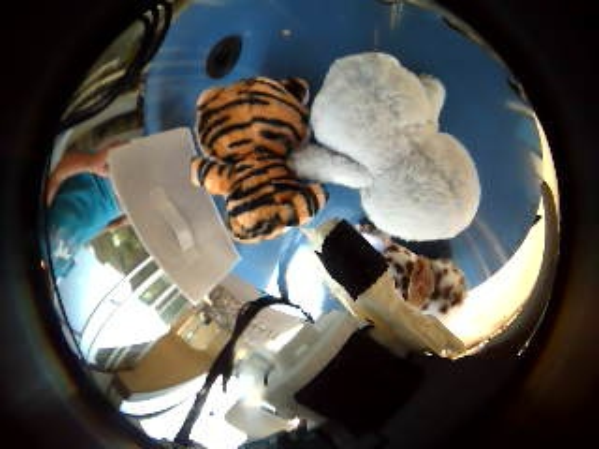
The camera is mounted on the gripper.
[request] Which is at less depth: pixel (336, 176) or pixel (322, 300)?
[reply] pixel (336, 176)
[request] Now determine: pixel (244, 247) or pixel (218, 135), which is farther from the camera?
[reply] pixel (244, 247)
[request] Work out whether pixel (291, 148) or pixel (358, 137) is the more distant one.
[reply] pixel (291, 148)
